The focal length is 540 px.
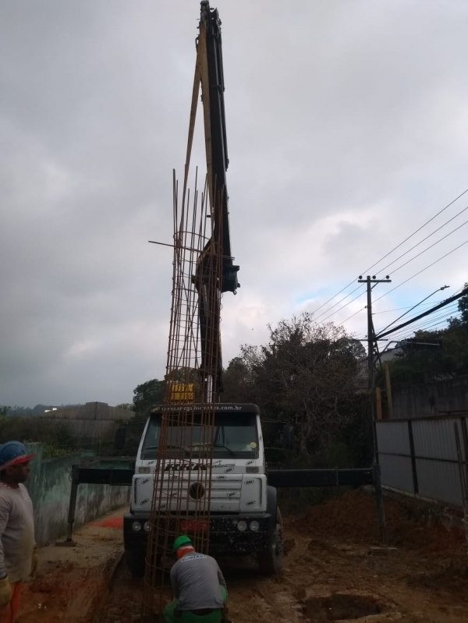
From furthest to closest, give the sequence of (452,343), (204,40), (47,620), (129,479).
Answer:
(452,343) > (129,479) > (204,40) > (47,620)

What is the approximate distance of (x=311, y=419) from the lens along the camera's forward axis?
22.4 m

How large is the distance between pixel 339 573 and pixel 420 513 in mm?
4763

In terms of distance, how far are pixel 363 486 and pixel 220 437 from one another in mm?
9924

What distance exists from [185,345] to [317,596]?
3570 mm

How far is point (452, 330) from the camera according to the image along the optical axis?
29.6 meters

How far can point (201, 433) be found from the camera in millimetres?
6570

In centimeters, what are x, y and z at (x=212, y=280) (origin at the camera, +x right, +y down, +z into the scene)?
(-29, -43, 735)

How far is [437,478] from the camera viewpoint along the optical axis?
39.9 ft

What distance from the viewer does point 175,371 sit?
6.27 m

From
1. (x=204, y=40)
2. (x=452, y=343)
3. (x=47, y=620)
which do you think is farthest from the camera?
(x=452, y=343)

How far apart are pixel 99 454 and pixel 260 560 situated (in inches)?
636

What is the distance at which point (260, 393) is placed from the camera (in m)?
24.6

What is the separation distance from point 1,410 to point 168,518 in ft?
75.5

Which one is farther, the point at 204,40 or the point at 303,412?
the point at 303,412

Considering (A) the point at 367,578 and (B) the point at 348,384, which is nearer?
(A) the point at 367,578

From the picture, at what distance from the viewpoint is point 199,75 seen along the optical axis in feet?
28.5

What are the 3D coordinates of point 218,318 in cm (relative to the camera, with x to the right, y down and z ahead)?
(-21, 9, 713)

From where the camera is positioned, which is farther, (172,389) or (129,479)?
(129,479)

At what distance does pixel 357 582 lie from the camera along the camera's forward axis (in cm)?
750

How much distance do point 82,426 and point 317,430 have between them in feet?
44.2

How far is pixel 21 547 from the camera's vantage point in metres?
3.91

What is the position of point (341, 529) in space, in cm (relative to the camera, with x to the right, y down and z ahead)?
(257, 523, 1289)
